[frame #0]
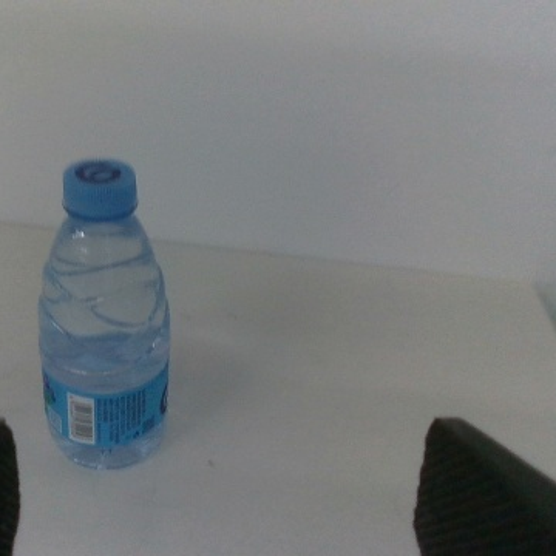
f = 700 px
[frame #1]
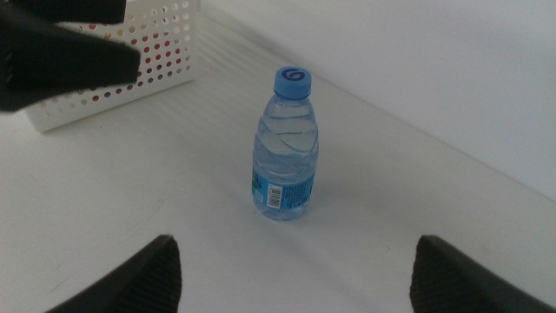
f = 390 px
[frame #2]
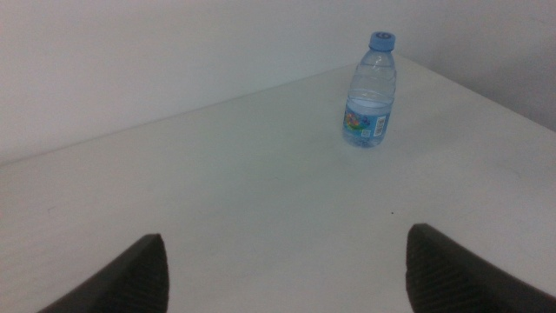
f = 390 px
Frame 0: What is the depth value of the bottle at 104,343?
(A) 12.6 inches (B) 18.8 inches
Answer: A
